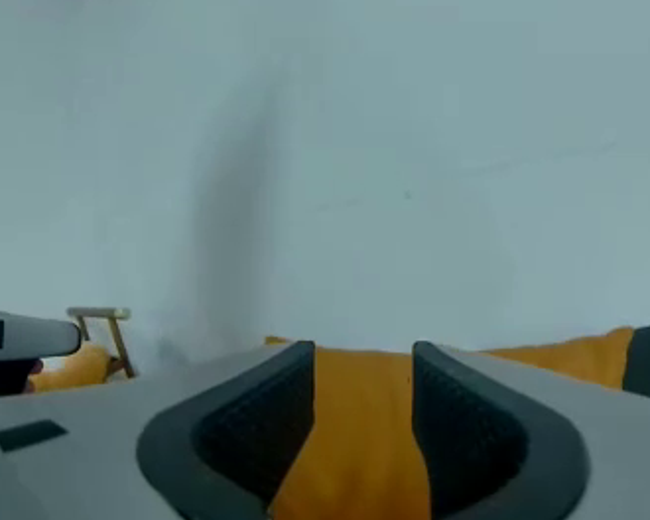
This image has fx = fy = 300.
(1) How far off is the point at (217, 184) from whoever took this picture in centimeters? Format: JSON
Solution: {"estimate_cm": 62.6}
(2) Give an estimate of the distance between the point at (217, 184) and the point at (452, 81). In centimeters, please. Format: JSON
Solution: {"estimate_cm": 50.7}
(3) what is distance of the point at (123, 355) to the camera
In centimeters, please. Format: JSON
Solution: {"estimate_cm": 67.9}
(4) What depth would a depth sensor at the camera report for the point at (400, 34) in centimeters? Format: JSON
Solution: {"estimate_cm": 37.8}
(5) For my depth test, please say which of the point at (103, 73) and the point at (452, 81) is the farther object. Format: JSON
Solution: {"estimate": "point at (103, 73)"}
